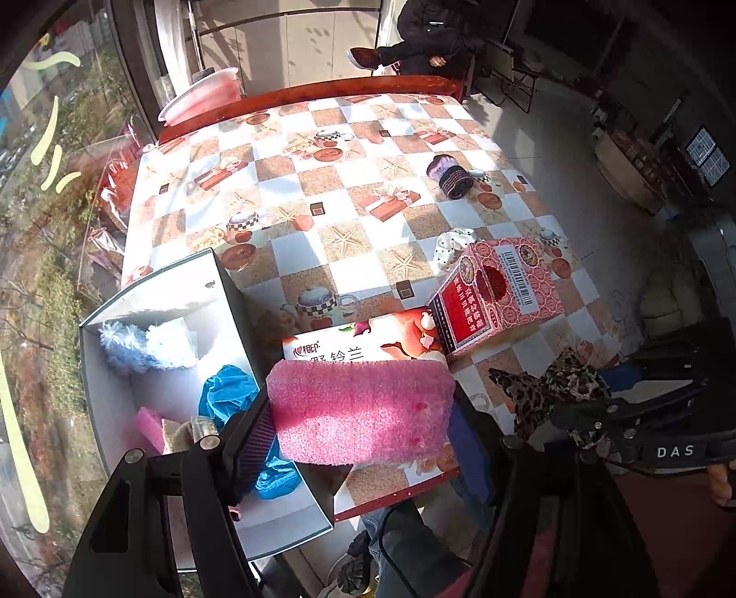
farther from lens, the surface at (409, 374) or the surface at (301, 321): The surface at (301, 321).
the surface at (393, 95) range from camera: 21 in.
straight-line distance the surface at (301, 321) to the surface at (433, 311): 6 in.
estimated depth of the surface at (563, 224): 48 in.
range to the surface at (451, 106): 21 in.
